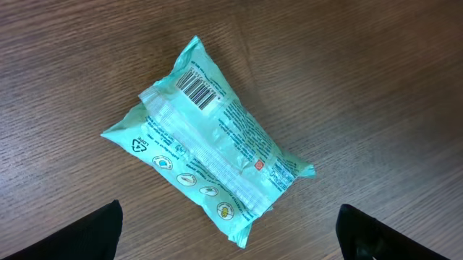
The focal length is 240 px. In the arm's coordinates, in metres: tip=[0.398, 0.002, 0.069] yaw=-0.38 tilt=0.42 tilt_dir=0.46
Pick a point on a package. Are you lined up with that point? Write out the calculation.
Package: at (190, 131)
Going straight down, the gripper lands at: (203, 174)
Error right in the picture ≈ -0.009 m
Error up in the picture ≈ 0.029 m
Picture right, in the arm's axes = (cos(yaw), sin(yaw)) = (cos(-0.38), sin(-0.38)) = (0.929, -0.371)
Picture up, in the arm's axes = (-sin(yaw), cos(yaw)) = (0.371, 0.929)
Move = error right * picture right + error up * picture up = -0.009 * (0.929, -0.371) + 0.029 * (0.371, 0.929) = (0.002, 0.030) m
Goal = tip + move = (0.398, 0.002) + (0.002, 0.030) = (0.400, 0.032) m
Distance to move = sqrt(0.002^2 + 0.030^2) = 0.030 m
Lined up (within 0.02 m)? 0.030 >= 0.02, so no
